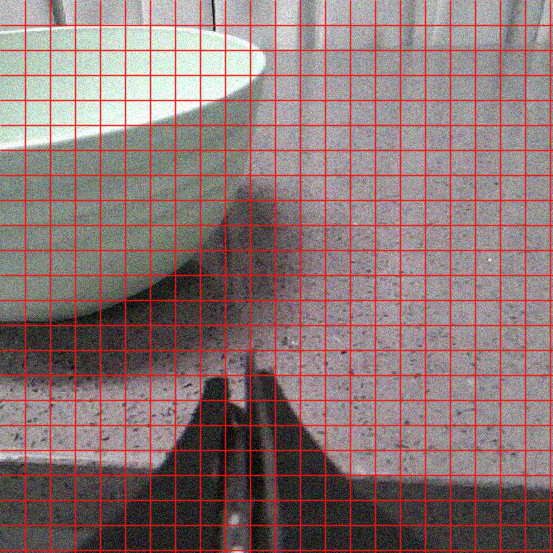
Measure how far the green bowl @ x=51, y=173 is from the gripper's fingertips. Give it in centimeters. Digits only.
9
